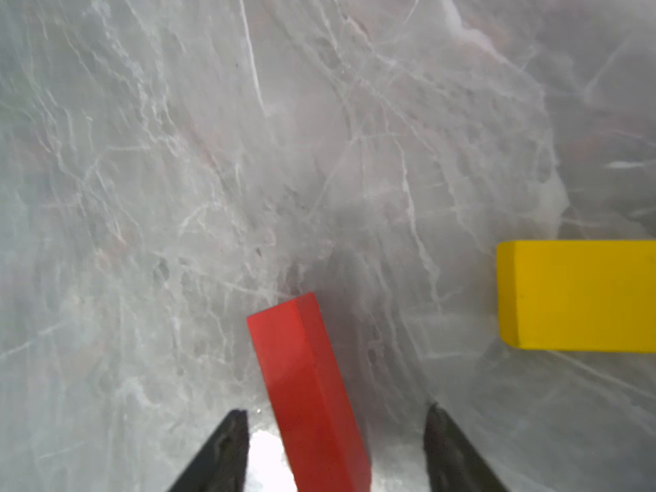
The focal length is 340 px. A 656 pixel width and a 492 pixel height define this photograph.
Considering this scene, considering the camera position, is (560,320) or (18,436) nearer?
(560,320)

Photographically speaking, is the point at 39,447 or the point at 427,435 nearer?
the point at 427,435

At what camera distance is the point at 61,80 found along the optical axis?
0.447 ft

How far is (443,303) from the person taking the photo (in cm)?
11.7

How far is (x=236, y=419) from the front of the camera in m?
0.09

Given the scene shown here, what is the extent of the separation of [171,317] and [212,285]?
20 mm

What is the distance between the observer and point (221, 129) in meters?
0.13

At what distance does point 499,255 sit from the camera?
0.371 ft

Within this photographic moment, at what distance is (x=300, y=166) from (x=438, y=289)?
0.06m

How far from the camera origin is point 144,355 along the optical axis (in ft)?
0.41

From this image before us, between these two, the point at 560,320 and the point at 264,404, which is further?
the point at 264,404

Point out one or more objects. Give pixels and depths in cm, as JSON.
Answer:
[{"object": "long yellow block", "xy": [642, 297], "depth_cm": 9.8}, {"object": "small red block", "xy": [311, 412], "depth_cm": 9.0}]

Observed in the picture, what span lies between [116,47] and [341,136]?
0.10 m

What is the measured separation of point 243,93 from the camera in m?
0.13

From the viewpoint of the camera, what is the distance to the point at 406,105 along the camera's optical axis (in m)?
0.12

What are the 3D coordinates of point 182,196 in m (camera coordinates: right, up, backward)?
(-0.056, 0.018, -0.128)

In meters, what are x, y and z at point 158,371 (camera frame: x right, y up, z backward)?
(-0.063, -0.043, -0.125)

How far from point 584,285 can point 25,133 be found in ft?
0.69
